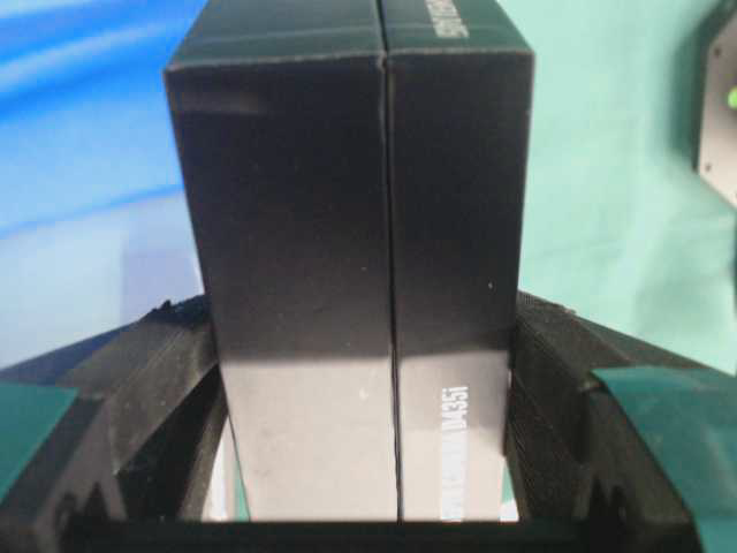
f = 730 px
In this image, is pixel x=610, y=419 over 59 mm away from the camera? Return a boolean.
True
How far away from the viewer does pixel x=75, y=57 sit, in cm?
35 cm
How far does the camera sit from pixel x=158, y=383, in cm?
12 cm
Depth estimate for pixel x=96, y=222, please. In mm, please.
418 mm
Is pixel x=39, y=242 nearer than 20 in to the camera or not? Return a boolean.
True
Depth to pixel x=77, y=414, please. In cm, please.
9 cm
